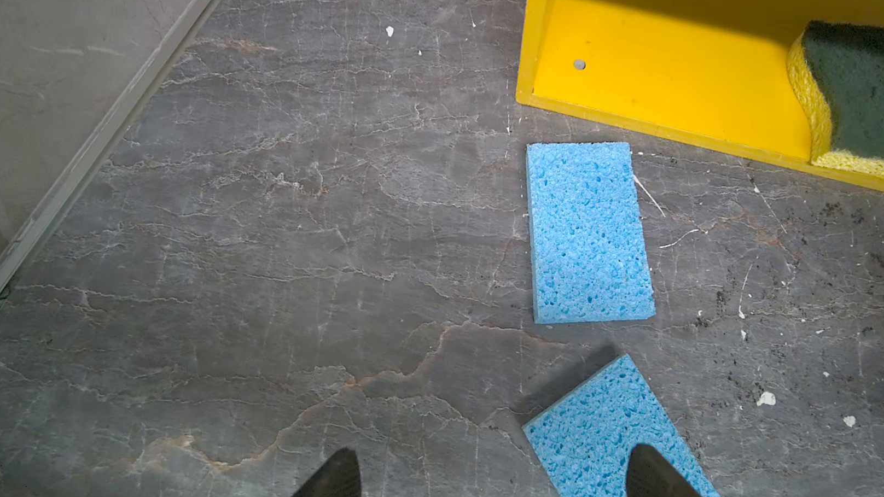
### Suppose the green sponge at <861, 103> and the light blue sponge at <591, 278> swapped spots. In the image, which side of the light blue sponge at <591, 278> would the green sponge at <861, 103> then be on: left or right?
left

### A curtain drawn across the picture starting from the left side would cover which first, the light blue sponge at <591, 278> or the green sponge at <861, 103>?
the light blue sponge

